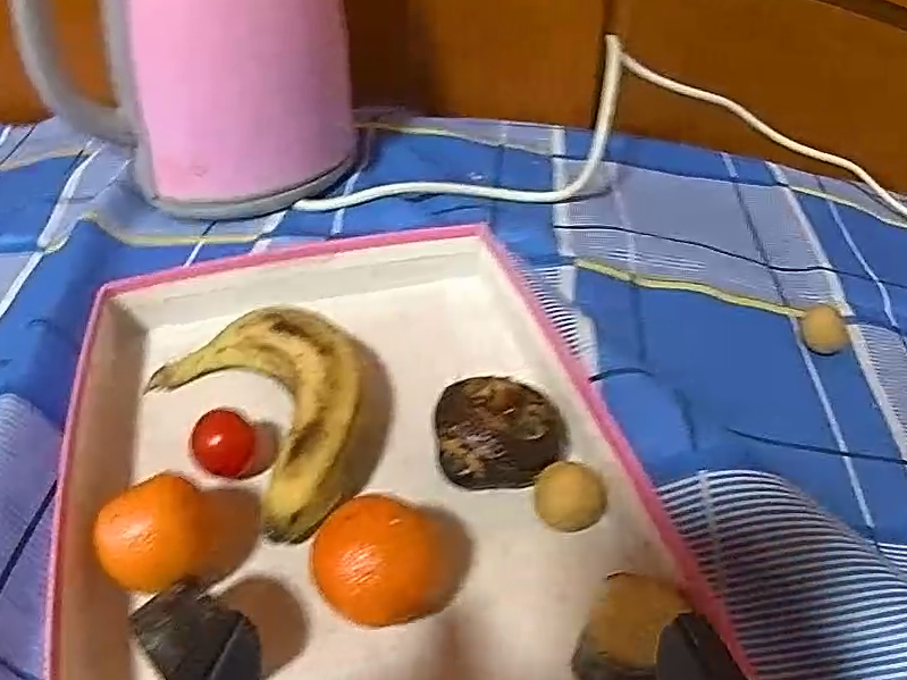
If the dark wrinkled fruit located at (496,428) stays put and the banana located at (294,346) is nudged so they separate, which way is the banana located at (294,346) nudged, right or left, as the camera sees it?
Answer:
left
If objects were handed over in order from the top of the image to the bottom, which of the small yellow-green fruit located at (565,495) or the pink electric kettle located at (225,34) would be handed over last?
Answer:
the small yellow-green fruit
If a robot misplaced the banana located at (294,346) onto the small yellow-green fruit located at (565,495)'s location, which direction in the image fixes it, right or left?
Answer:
left
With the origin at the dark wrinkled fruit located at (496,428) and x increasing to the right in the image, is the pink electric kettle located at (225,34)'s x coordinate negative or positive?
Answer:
negative
